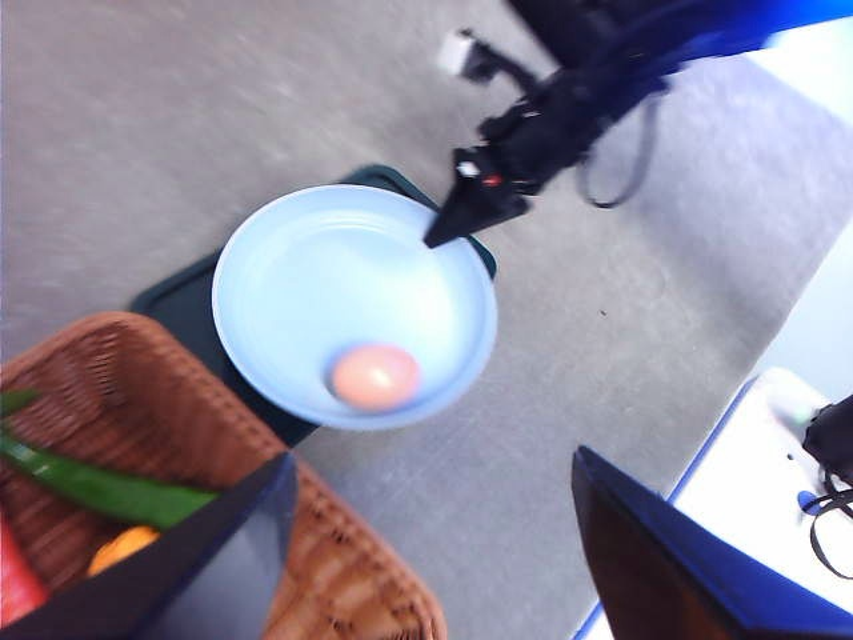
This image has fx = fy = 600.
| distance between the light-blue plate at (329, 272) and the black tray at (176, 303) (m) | 0.118 |
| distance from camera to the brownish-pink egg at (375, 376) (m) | 0.423 |
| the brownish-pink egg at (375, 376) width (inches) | 2.5 |
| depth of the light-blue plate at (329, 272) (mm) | 496 |
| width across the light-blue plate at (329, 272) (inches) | 8.4 |
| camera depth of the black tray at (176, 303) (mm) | 465 |
